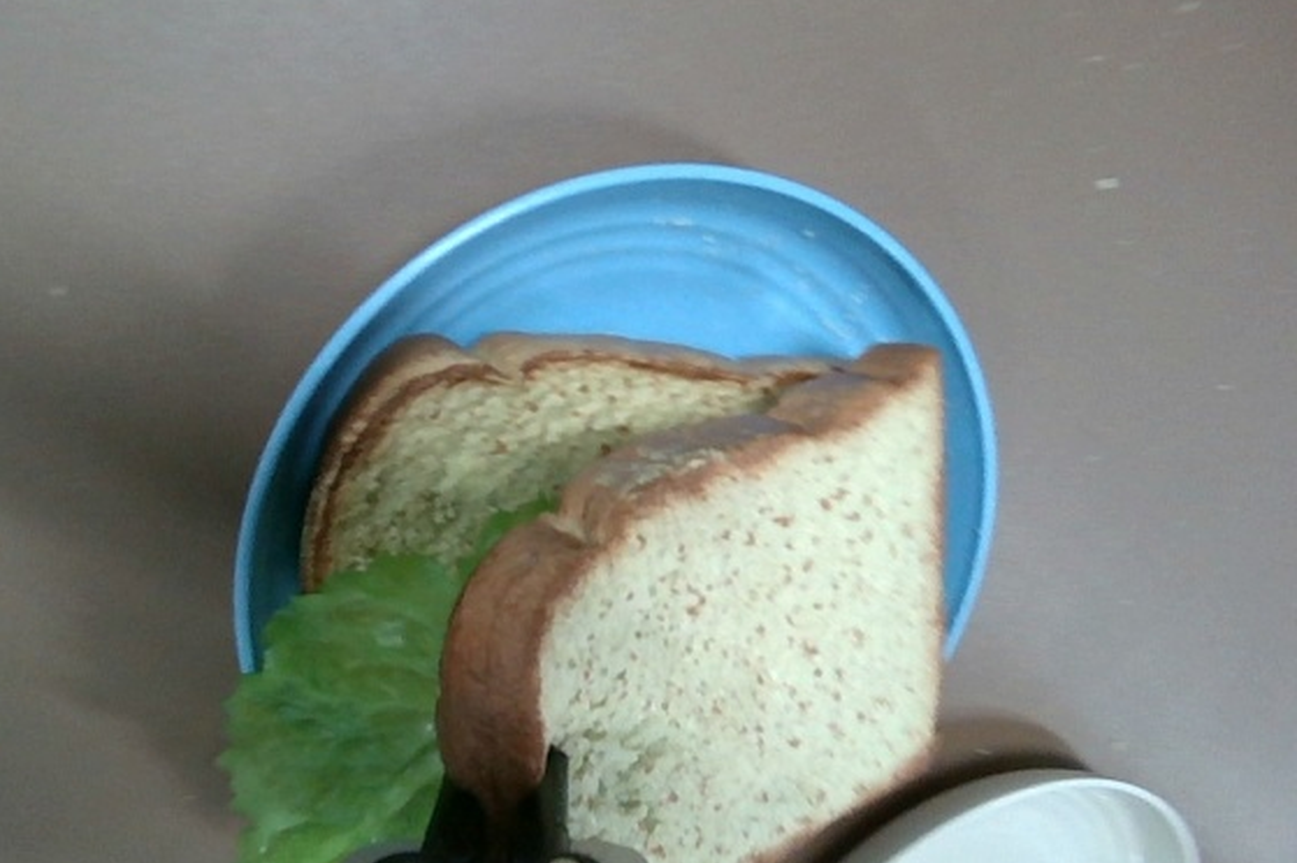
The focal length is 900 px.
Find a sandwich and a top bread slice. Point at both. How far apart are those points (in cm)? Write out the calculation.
Sandwich: pixel (650, 560), depth ≈ 15.3 cm
Top bread slice: pixel (718, 627), depth ≈ 16.4 cm
Gap across the image ≈ 1.9 cm
Depth gap = 16.4 - 15.3 = 1.1 cm
Distance = √(gap across the image² + depth gap²) = √(1.9² + 1.1²) = 2.2 cm
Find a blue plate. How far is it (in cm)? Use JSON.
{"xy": [722, 258], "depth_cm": 21.8}
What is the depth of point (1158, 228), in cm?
26.5
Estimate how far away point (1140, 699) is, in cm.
33.9
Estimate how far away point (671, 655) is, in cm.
16.0
